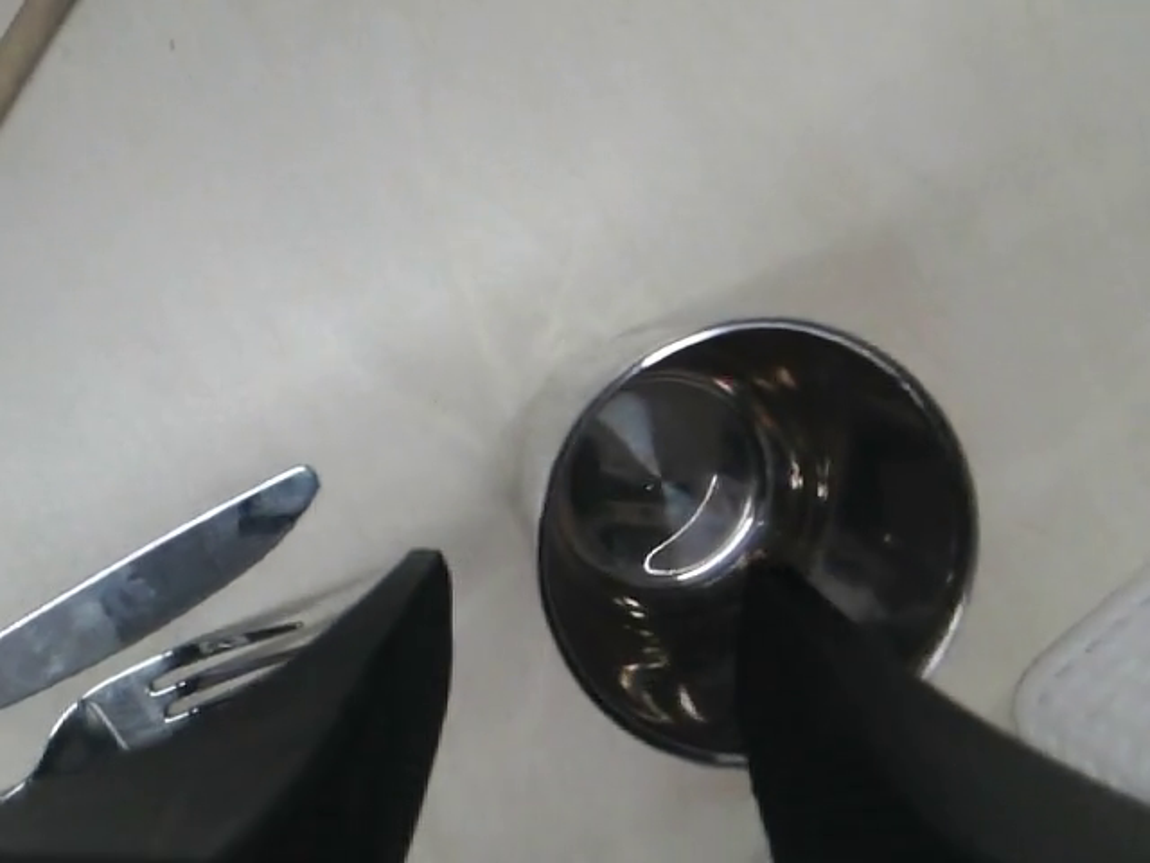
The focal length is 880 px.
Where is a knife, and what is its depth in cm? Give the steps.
Location: (162, 576)
Edge pixels: (137, 552), (173, 618)
Span in the image = sqrt((173 - 137)**2 + (618 - 552)**2) = 75 px
True span ~ 1.7 cm
Distance from the camera = focal length * true span / span in the image = 880 * 1.7 / 75 = 19.9 cm
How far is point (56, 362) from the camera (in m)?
0.20
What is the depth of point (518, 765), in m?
0.22
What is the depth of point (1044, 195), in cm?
22.8
